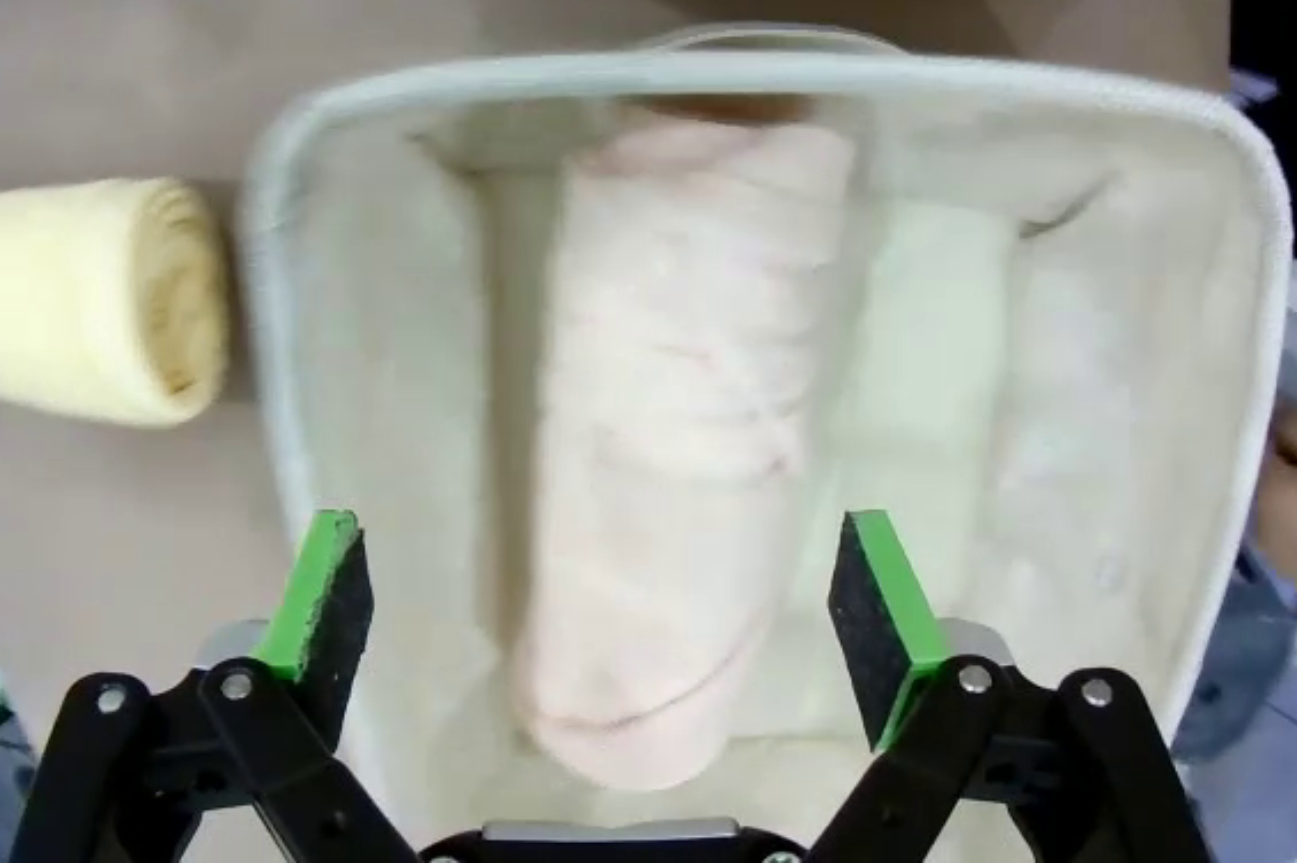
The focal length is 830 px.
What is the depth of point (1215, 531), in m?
0.17
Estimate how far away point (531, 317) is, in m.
0.27
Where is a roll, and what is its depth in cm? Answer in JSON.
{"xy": [600, 597], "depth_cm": 22.3}
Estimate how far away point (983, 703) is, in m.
0.09
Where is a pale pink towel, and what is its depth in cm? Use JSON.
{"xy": [673, 448], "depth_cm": 20.1}
